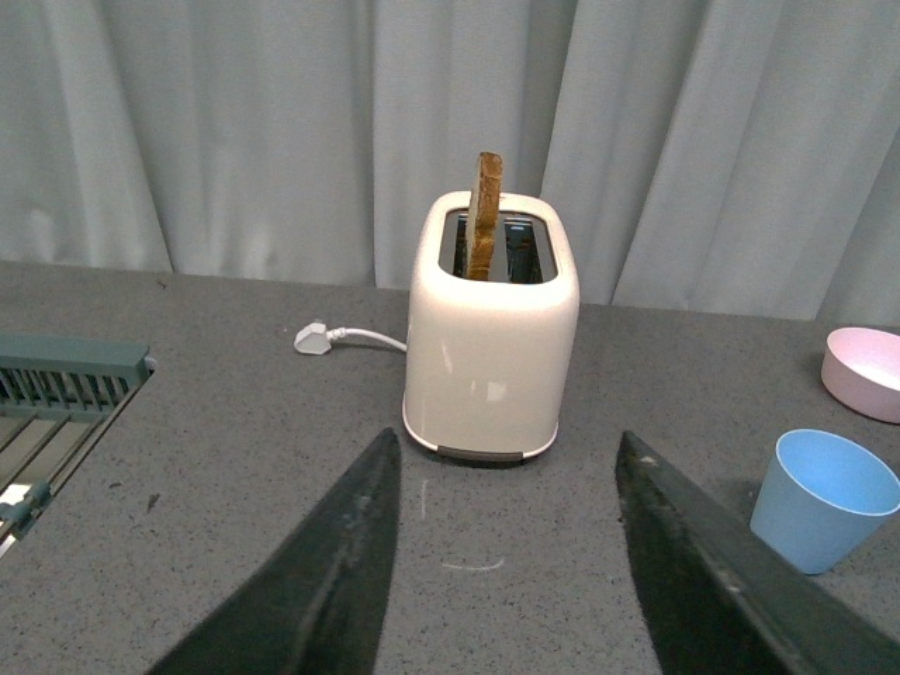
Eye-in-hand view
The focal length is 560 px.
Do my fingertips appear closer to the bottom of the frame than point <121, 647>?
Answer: no
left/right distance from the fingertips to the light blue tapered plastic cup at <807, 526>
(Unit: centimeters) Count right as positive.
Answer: 23.0
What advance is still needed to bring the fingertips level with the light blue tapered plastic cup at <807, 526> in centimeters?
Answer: 18.2
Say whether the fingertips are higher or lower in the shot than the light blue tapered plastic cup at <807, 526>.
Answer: higher
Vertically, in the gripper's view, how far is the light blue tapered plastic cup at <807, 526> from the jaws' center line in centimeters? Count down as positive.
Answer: 22.4
